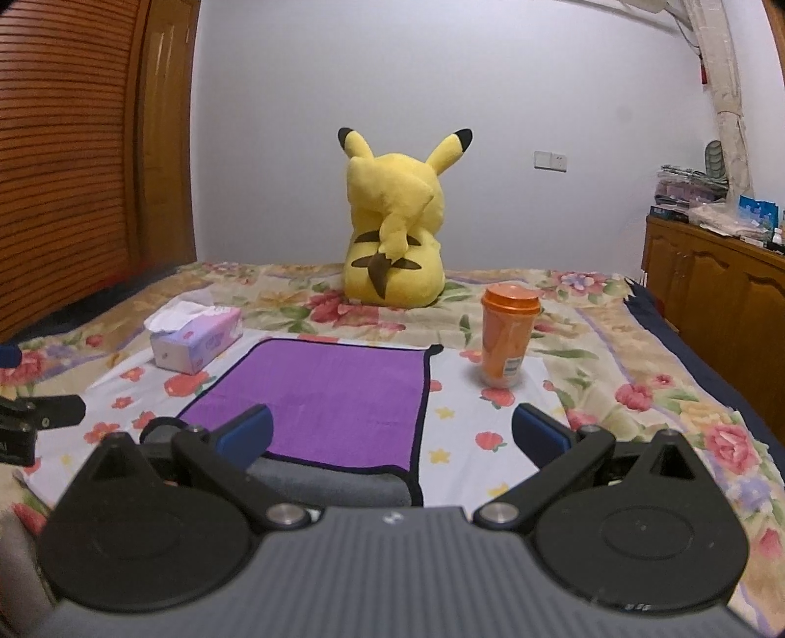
**Question:** If rows were numbered upward starting from the bottom edge, which of the yellow Pikachu plush or the orange cup would be in a lower-numbered row?
**Answer:** the orange cup

**Question:** If the gripper always grabs whichever remaining object is closest to the camera, would it grab the yellow Pikachu plush earlier than the orange cup?
**Answer:** no

